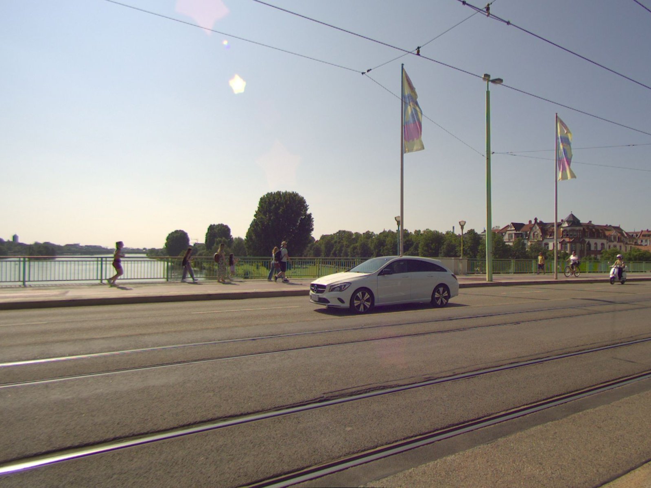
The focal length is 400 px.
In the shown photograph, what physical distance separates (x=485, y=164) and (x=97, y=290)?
61.6ft

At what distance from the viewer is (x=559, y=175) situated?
23934 mm

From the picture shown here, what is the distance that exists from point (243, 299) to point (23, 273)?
941 centimetres

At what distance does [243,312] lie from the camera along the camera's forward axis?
32.5ft

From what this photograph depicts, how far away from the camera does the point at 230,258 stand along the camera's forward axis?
63.3 feet

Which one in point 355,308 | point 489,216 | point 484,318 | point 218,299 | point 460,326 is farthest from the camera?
point 489,216

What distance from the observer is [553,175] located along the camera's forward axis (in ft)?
79.2

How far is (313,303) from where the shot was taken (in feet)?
37.8

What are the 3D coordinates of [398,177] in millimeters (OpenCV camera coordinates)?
(3406, -2983, 18463)

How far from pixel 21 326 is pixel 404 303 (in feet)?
29.1

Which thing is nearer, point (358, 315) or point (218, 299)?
point (358, 315)

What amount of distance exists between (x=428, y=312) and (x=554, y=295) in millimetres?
7673

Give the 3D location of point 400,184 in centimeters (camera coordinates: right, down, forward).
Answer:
(354, -270, 1854)

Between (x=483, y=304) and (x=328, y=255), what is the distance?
1236 cm

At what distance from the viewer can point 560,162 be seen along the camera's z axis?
78.0 ft

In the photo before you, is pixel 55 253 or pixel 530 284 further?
pixel 530 284

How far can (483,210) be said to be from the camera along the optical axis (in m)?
21.3

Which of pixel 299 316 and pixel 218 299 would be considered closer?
pixel 299 316

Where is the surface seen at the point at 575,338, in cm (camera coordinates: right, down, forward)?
(413, 150, 636)

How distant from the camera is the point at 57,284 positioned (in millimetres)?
15112

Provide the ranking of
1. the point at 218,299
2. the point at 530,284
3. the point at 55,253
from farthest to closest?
the point at 530,284 → the point at 55,253 → the point at 218,299

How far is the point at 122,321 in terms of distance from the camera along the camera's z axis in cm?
894

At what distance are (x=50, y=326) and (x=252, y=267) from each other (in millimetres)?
11893
